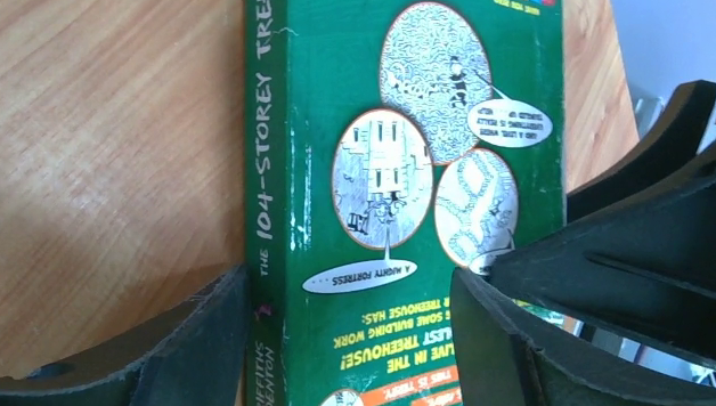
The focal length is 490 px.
measured depth of point (179,58) = 0.13 metres.
measured depth of point (238,289) = 0.13 metres.
measured depth of point (179,164) = 0.14 metres.
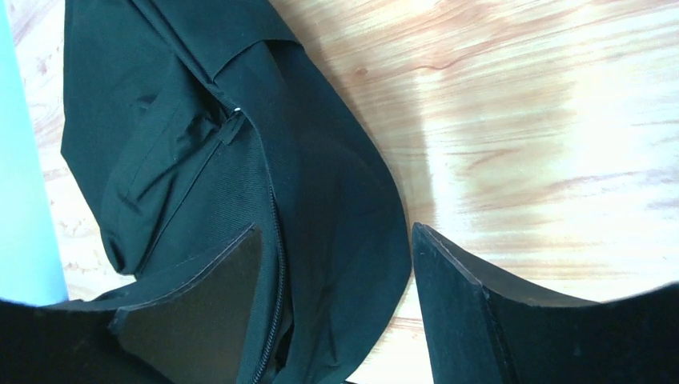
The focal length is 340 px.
measured depth of point (266,74) = 0.22 metres.
measured depth of point (481,326) = 0.07 metres.
measured depth of point (39,109) = 0.60 metres.
